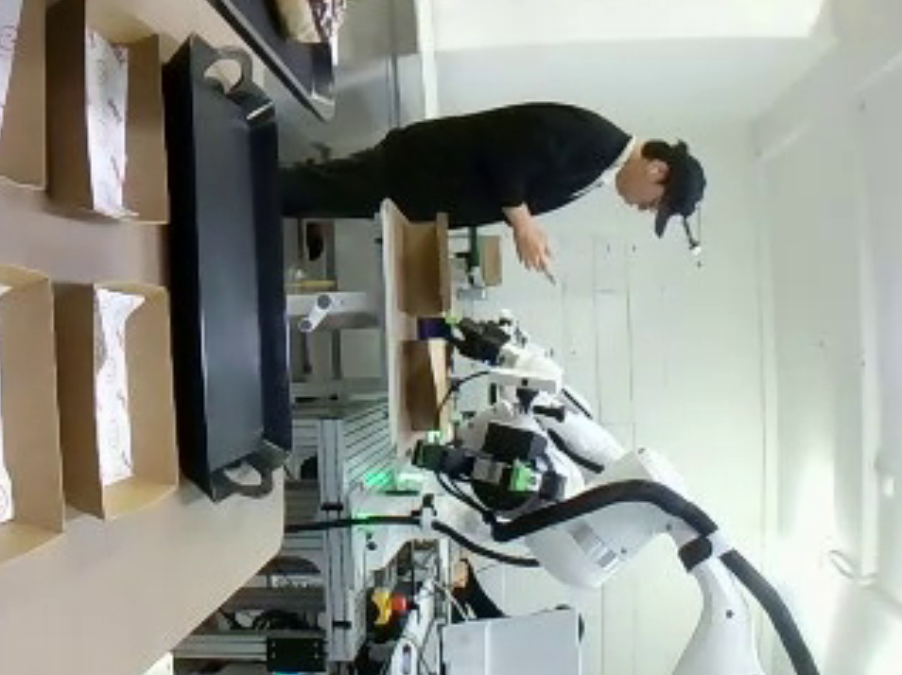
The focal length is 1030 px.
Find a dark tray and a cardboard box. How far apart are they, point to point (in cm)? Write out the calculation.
Dark tray: pixel (242, 415), depth ~ 97.3 cm
Cardboard box: pixel (160, 449), depth ~ 74.5 cm
Offset across the image ~ 5.3 cm
Depth offset = 97.3 - 74.5 = 22.8 cm
Straight-line distance = sqrt(offset across the image**2 + depth offset**2) = sqrt(5.3**2 + 22.8**2) = 23.4 cm
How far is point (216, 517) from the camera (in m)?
0.902
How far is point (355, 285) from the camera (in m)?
3.174
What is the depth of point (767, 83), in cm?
414.5
